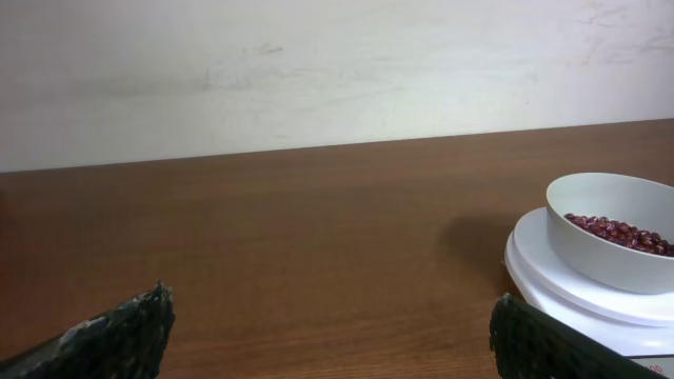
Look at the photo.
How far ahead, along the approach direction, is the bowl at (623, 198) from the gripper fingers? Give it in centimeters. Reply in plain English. 21.1 cm more.
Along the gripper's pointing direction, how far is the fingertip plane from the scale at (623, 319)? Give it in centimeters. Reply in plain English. Approx. 11.3 cm.
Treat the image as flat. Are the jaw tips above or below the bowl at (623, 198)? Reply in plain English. The jaw tips appear below the bowl at (623, 198) in the image.
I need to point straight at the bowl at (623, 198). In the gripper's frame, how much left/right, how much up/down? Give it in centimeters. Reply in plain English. The gripper should go 26.8 cm right and 7.4 cm down.
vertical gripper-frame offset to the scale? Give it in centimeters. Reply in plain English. About 12.5 cm down.
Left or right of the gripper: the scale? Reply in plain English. Right.
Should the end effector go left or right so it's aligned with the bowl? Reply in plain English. Right, judging by the image.
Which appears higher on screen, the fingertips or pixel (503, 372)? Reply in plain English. The fingertips are higher in the image.
